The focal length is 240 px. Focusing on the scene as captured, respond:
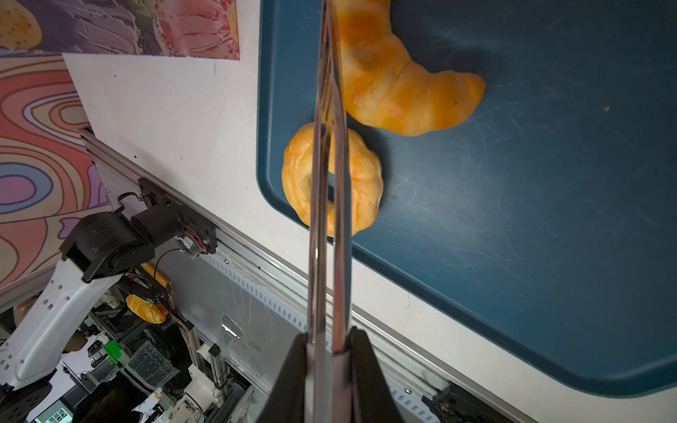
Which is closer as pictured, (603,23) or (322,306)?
(322,306)

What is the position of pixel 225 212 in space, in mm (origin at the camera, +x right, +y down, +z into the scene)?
(-164, 1, 379)

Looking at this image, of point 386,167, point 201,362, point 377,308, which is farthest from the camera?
point 201,362

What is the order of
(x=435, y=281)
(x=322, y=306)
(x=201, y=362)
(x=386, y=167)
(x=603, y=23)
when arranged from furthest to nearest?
(x=201, y=362) → (x=435, y=281) → (x=386, y=167) → (x=603, y=23) → (x=322, y=306)

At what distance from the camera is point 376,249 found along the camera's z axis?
0.257 metres

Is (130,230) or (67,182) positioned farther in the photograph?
(67,182)

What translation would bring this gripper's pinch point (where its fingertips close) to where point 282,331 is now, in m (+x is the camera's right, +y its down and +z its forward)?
(-0.088, 0.166, 0.364)

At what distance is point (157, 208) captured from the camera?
1.381 feet

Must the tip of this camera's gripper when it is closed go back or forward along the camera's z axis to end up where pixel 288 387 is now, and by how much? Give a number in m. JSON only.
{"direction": "back", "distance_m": 0.029}

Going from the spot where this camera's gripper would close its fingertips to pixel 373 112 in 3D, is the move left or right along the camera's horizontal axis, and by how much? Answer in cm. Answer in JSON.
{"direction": "right", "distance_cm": 2.9}

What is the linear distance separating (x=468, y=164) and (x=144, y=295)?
2.654ft

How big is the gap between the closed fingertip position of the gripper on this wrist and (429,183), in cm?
15.0

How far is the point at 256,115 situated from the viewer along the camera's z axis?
0.802 feet

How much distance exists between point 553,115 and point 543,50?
0.035m

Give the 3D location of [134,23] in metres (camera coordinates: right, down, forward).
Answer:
(-0.133, -0.121, 0.164)

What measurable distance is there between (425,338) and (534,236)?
17.2 cm

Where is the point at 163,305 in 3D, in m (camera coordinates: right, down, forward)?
(-0.469, 0.250, 0.679)

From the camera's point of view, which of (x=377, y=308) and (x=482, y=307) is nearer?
(x=482, y=307)

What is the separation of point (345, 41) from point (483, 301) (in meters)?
0.234

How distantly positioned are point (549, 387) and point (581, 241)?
165 millimetres

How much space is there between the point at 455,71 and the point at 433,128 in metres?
0.041

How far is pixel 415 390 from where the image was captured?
33.6 cm

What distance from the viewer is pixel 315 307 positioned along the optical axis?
0.090m

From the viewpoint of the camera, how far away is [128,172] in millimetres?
482

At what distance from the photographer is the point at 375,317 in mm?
314

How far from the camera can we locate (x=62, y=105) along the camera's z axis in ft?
1.578

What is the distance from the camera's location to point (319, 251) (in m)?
0.094
